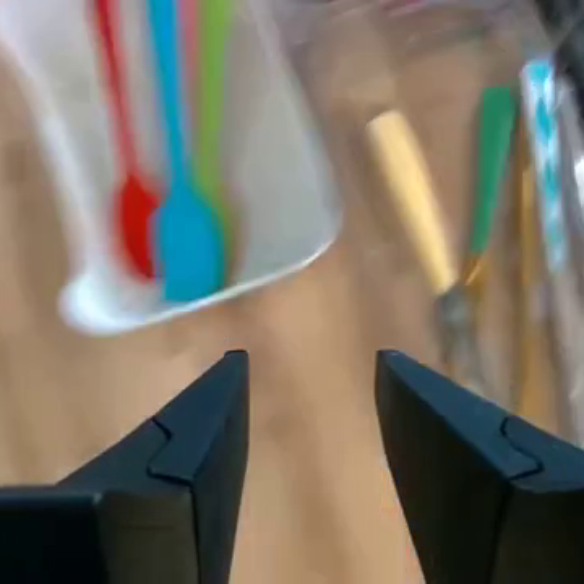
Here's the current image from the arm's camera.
Suppose the red utensil at (137, 197) and the cream knife handle at (390, 132) swapped spots. In the image, which side of the cream knife handle at (390, 132) would the red utensil at (137, 197) then be on: left or right?
Answer:
Right
If a laser dot intended for the red utensil at (137, 197) fell on the cream knife handle at (390, 132), would the dot be off to the left or right of where it should be?
Answer:
Right
